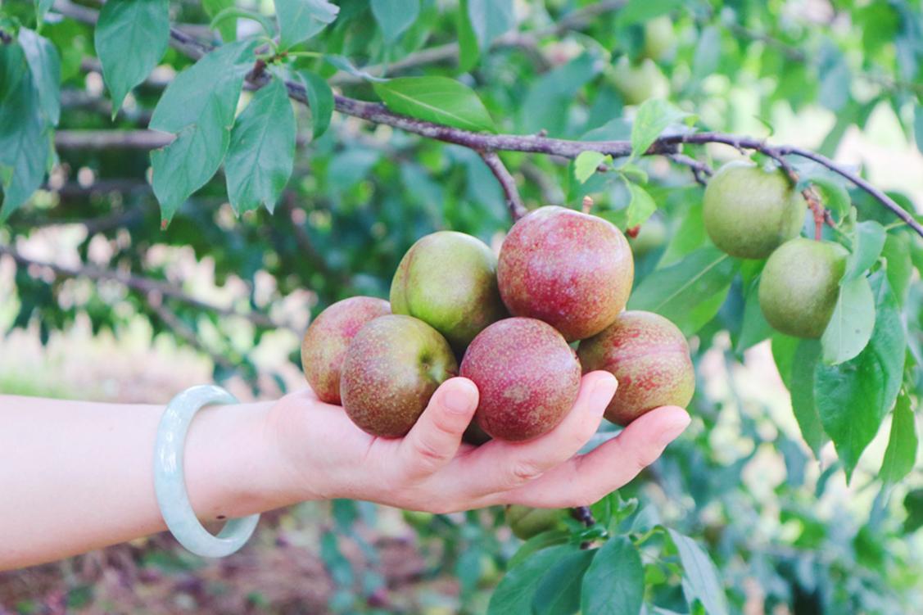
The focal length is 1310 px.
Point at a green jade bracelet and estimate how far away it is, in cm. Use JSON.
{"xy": [176, 483], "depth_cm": 56.3}
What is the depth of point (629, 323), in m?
0.530
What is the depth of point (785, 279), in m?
0.537
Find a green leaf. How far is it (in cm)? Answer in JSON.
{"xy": [864, 382], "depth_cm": 52.4}
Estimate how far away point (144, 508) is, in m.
0.571
